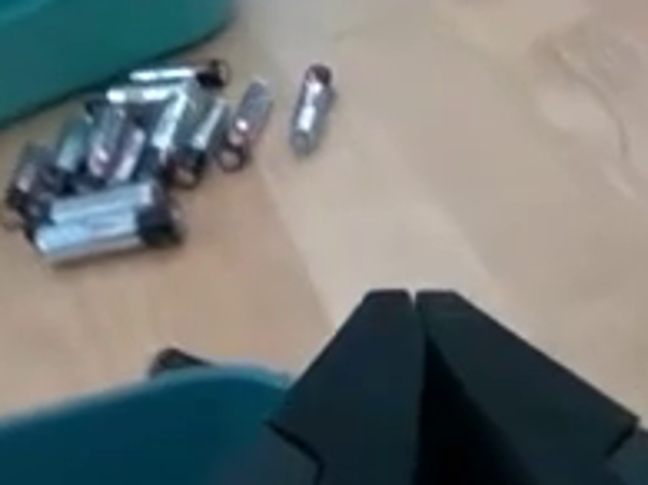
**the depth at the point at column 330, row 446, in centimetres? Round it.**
7

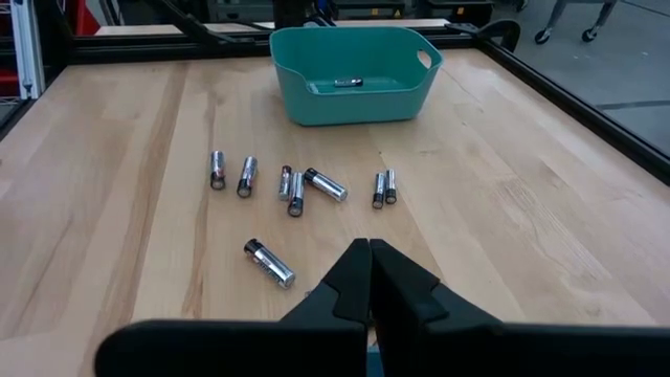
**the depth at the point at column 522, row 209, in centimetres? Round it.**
33

